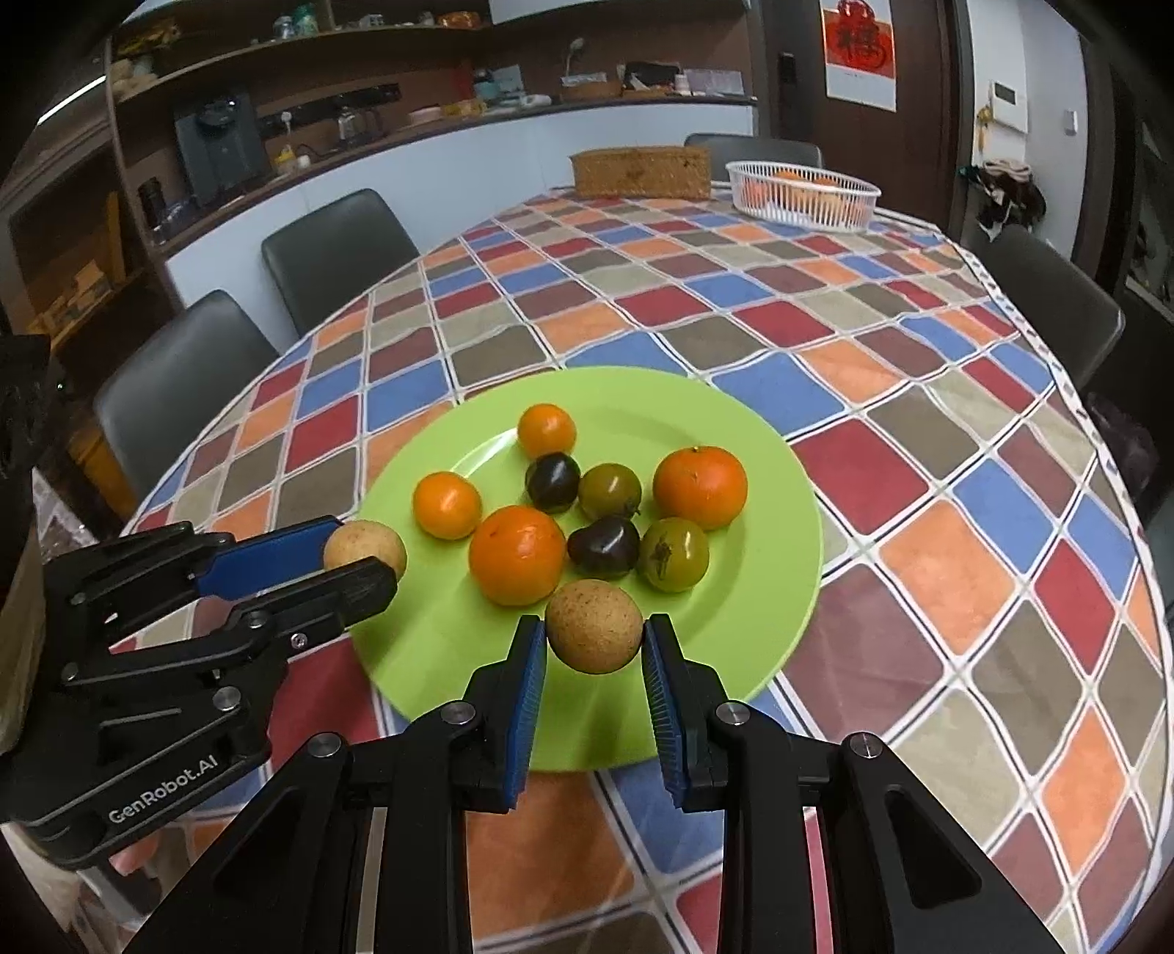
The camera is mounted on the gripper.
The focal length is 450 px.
The nearer to the camera, of the green plate and the tan round fruit at 593,621, is the tan round fruit.
The breadth of the tan round fruit at 593,621 is about 26 mm.
The true width of the large orange at 515,548 is 38 mm.
Comparing how far the large orange at 515,548 and the white basket are from the camera, the nearer is the large orange.
